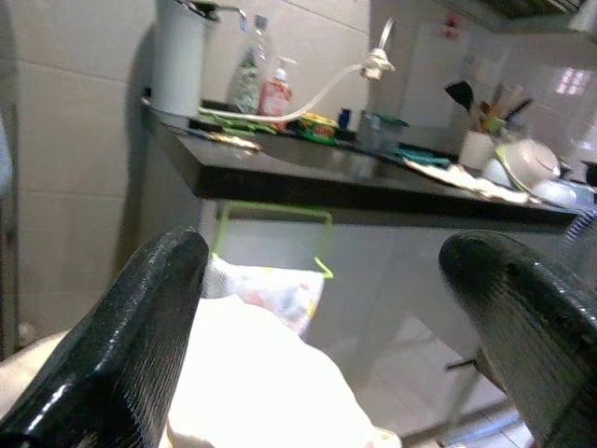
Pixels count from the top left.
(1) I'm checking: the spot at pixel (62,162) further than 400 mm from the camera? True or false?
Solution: True
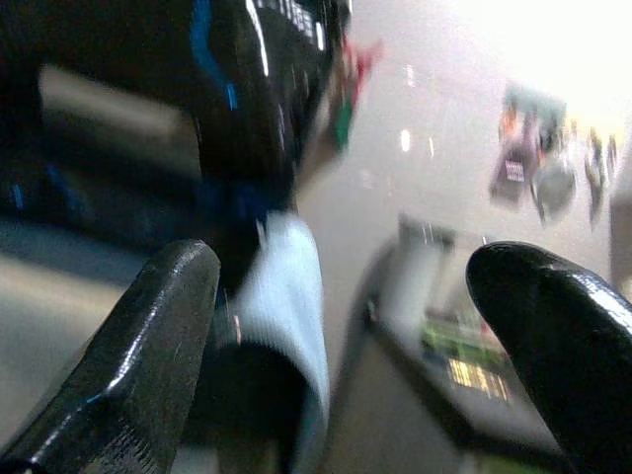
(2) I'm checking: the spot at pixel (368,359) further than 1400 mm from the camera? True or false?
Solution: False
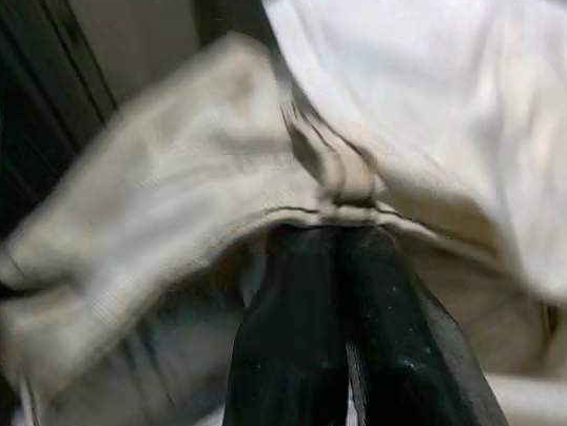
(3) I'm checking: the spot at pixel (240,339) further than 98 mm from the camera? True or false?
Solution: False
